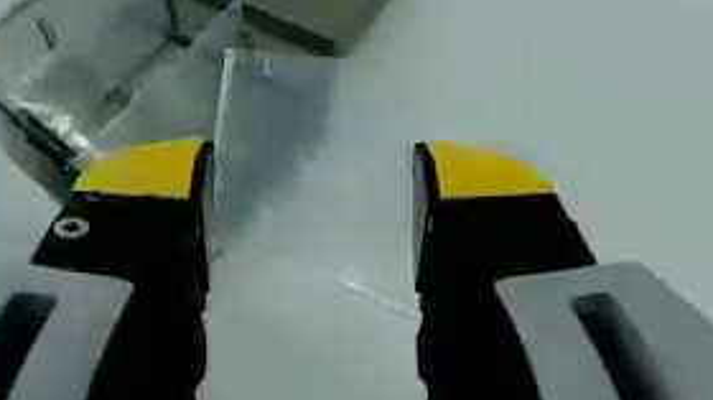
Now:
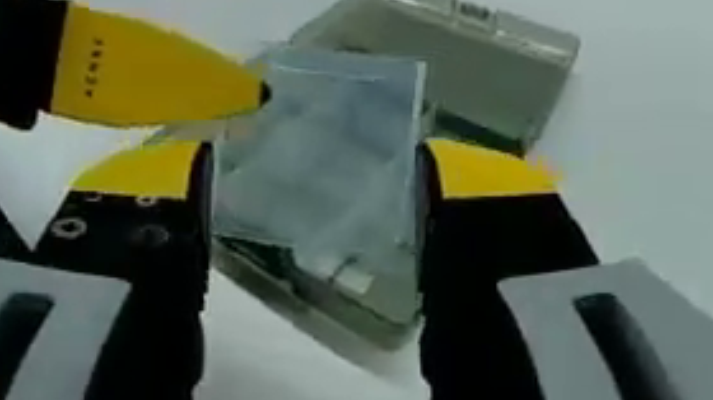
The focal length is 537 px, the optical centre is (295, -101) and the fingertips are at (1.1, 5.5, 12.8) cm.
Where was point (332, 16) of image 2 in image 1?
out of view
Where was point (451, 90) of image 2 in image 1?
out of view
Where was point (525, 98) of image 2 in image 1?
out of view
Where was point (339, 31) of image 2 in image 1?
out of view
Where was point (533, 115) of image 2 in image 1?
[359, 14]
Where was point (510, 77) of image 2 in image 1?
out of view
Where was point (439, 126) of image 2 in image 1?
[248, 24]
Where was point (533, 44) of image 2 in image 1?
out of view
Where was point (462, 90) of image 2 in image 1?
out of view
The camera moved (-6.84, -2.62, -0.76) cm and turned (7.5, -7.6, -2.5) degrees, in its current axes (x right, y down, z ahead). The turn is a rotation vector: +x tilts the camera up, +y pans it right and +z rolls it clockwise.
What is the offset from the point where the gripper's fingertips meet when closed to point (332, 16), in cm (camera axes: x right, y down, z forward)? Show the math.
Same point in image 1: out of view, so can't triangulate
Depth by eye ≈ 36.9 cm
Right of the camera ≈ 2.6 cm
Down from the camera ≈ 8.2 cm
Offset = (right, down, depth) − fingertips = (2.6, 8.2, 36.9) − (1.1, 5.5, 12.8) = (1.5, 2.7, 24.1) cm
Between the fingers? no
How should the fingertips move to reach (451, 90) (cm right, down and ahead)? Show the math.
Same point in image 1: out of view, so can't triangulate
Depth by eye ≈ 30.2 cm
Right of the camera ≈ 9.5 cm
Down from the camera ≈ 11.6 cm
Offset = (right, down, depth) − fingertips = (9.5, 11.6, 30.2) − (1.1, 5.5, 12.8) = (8.4, 6.1, 17.4) cm
Between the fingers? no
